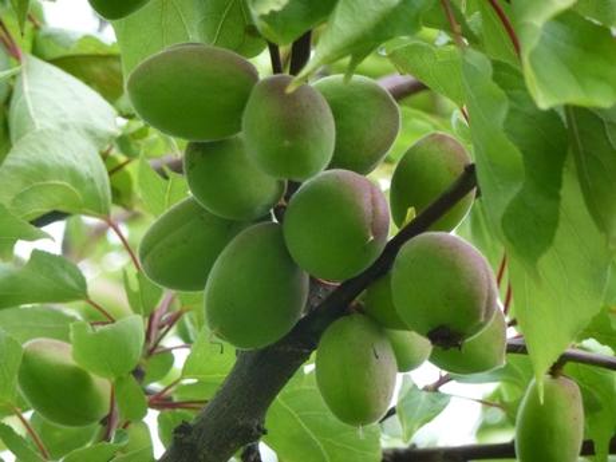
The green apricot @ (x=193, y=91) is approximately 2.8 centimetres in width.
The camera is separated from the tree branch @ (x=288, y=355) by 52.6 centimetres.
